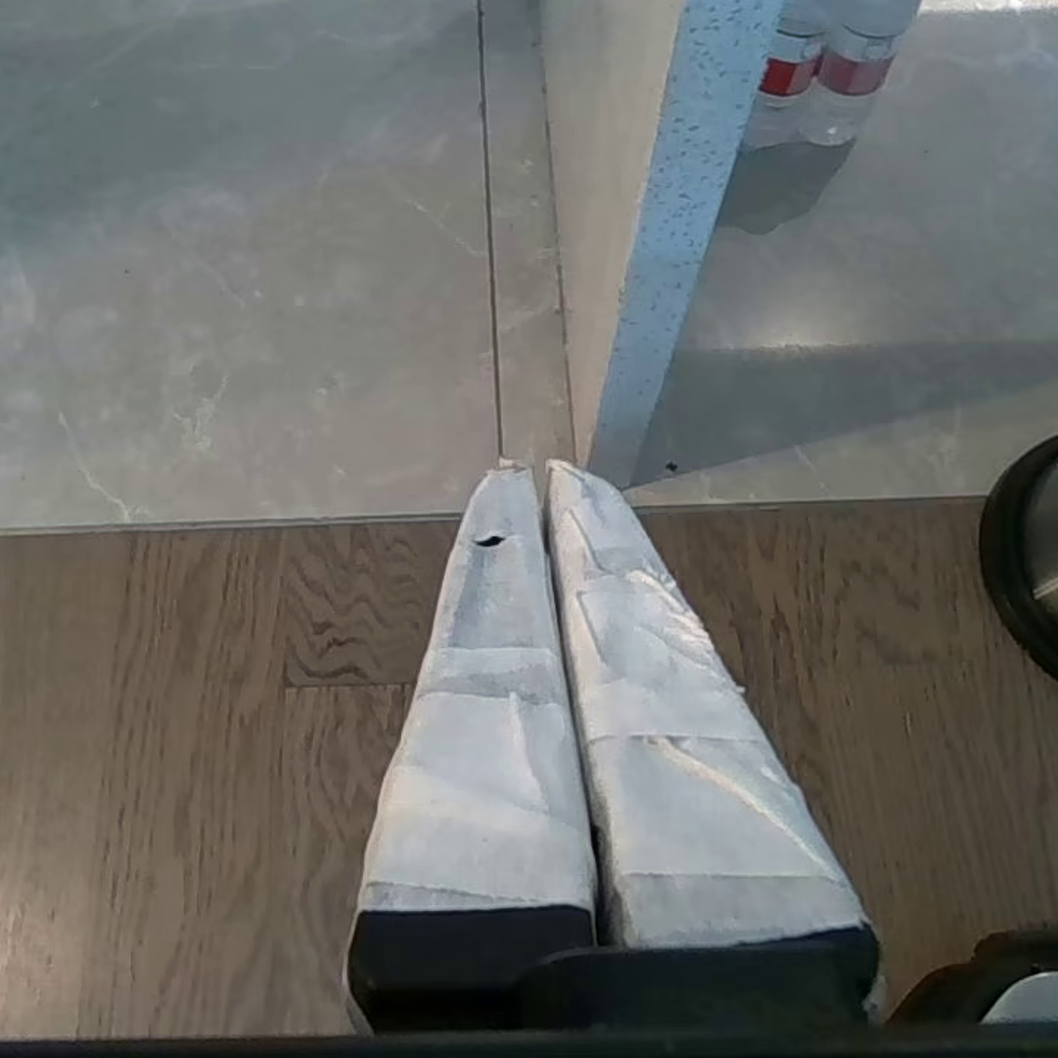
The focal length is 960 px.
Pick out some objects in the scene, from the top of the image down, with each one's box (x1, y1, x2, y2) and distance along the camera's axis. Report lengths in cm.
1. clear plastic water bottle: [799, 0, 920, 145], 78.7 cm
2. clear plastic water bottle: [742, 0, 830, 150], 79.7 cm

